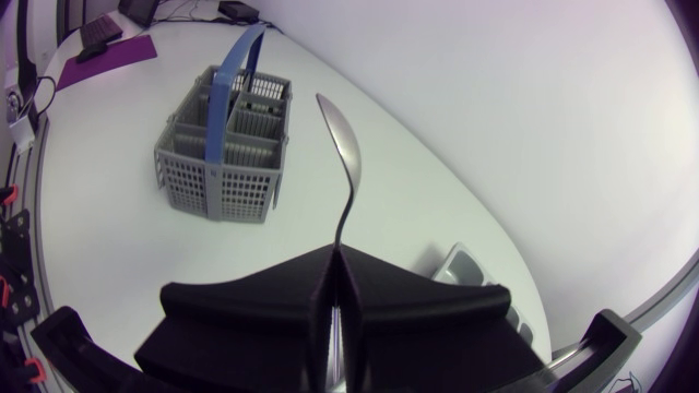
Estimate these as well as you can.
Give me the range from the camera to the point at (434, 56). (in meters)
0.577
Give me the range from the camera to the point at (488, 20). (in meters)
0.433
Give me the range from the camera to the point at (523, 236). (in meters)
0.562
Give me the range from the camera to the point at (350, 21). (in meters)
0.696
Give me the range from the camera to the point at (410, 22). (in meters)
0.576
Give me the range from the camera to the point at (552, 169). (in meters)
0.459
